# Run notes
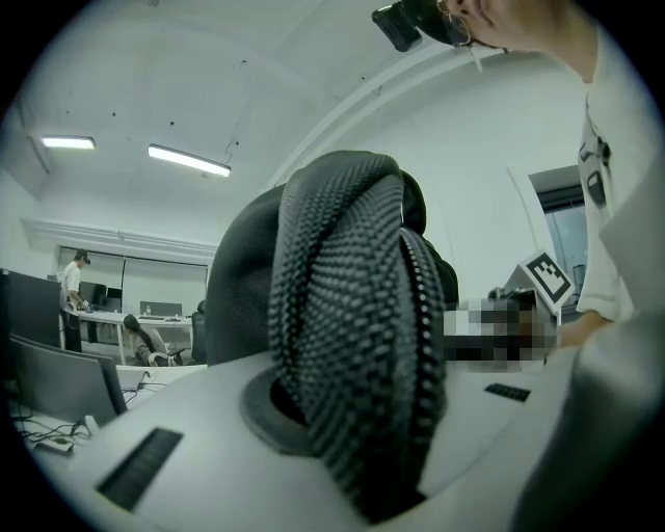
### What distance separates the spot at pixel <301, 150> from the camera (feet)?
5.0

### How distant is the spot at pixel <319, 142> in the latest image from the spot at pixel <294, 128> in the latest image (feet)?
2.1

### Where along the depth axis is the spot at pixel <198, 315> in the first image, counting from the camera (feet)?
4.9

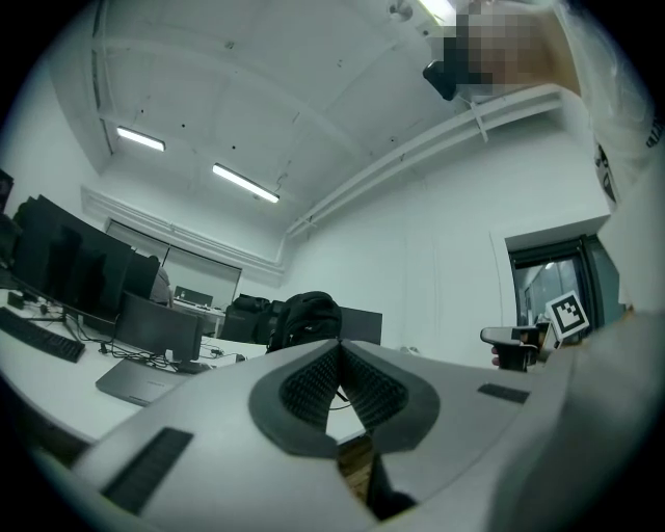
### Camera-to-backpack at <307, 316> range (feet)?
2.1

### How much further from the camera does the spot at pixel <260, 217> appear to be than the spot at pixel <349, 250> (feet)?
3.7

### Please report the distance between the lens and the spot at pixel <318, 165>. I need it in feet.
7.7

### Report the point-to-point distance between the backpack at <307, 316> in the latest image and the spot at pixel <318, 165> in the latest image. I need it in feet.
8.3

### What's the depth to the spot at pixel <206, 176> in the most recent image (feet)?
7.9

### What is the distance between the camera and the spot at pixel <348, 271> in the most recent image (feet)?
6.7

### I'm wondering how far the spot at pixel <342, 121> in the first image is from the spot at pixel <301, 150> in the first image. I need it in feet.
1.8

